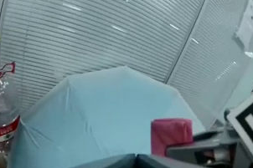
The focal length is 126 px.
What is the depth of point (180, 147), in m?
0.18
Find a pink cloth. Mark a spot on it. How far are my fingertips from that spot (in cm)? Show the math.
Where the fingertips would meet: at (139, 149), depth ~ 11.0 cm
Pink cloth: at (172, 134), depth ~ 20.7 cm
Ahead = object depth - fingertip depth = 20.7 - 11.0 = 9.7 cm
Right of the fingertips ~ 6.3 cm
Down from the fingertips ~ 2.1 cm
Straight-line distance = sqrt(ahead**2 + right**2 + down**2) = sqrt(9.7**2 + 6.3**2 + 2.1**2) = 11.8 cm
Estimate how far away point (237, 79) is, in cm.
137.8
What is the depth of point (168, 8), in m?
0.69
